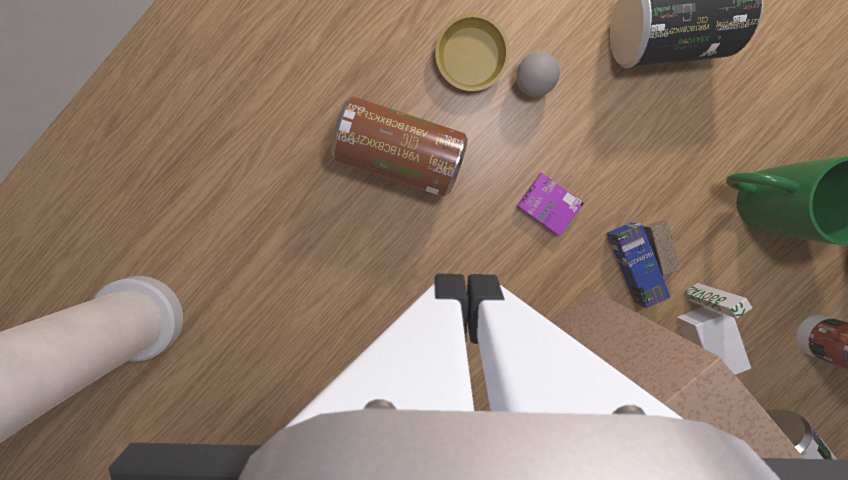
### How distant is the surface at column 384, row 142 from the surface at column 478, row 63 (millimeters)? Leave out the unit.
145

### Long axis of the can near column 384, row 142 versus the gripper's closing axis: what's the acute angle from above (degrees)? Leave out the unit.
17

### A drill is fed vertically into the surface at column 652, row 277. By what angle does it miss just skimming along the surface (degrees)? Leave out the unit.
90

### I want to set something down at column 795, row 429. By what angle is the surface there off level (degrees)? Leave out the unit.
90

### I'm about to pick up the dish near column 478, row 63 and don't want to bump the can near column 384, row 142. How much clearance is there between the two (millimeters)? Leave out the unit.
46

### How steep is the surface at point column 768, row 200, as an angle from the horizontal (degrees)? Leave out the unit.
86

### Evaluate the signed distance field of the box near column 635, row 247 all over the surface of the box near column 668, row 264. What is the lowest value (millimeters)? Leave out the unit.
5

